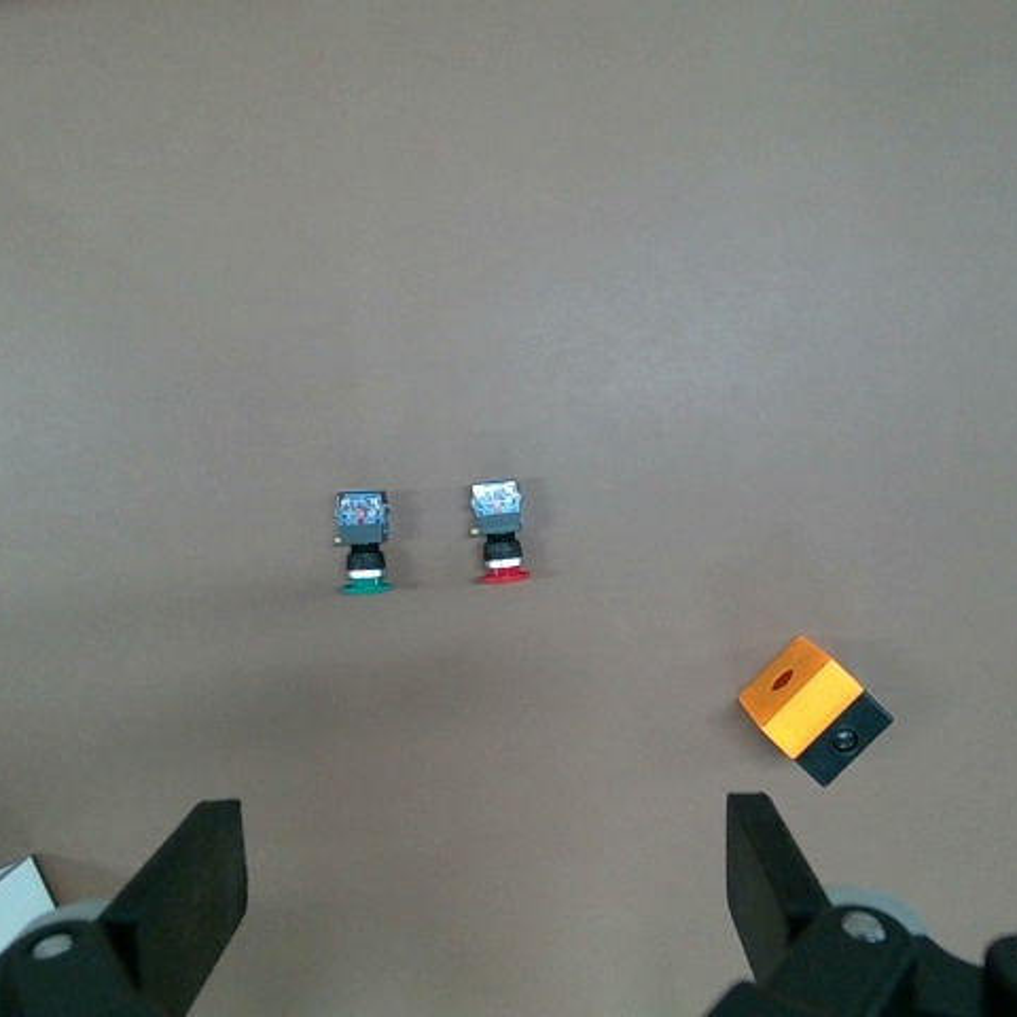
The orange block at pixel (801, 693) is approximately 2.8 in in width.
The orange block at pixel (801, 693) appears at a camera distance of 22.7 in.
